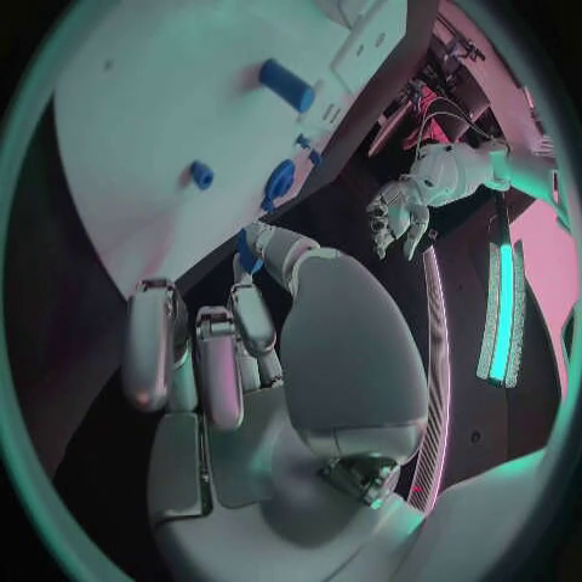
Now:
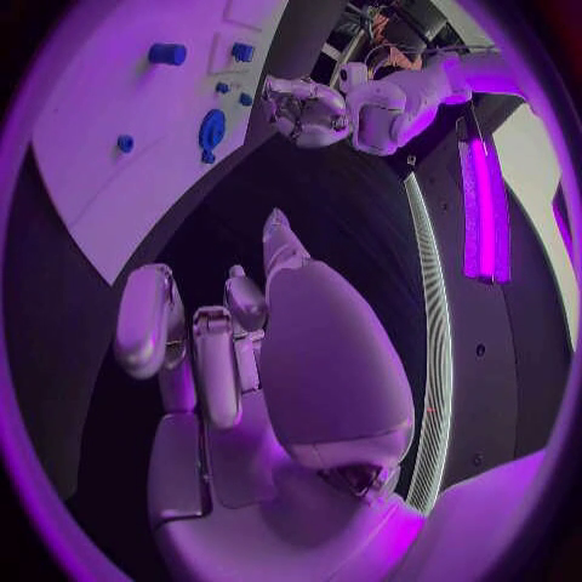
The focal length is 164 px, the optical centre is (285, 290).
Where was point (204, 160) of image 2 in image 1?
[263, 207]
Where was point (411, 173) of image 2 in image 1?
[431, 247]
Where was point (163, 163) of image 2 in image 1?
[228, 202]
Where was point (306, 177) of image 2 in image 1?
[335, 233]
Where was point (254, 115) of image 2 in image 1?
[311, 174]
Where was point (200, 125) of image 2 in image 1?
[272, 172]
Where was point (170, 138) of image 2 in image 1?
[243, 179]
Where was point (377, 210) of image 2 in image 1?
[396, 279]
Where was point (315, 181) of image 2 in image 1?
[343, 238]
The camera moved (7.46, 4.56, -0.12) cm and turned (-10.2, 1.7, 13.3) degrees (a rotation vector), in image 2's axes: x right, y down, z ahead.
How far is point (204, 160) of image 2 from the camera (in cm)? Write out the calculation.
Same point in image 1: (263, 207)
Lens distortion: too large to triangulate
Depth by eye ≈ 24.6 cm
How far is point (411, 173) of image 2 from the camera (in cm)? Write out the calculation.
Same point in image 1: (431, 247)
Lens distortion: too large to triangulate
Depth by eye ≈ 220.4 cm
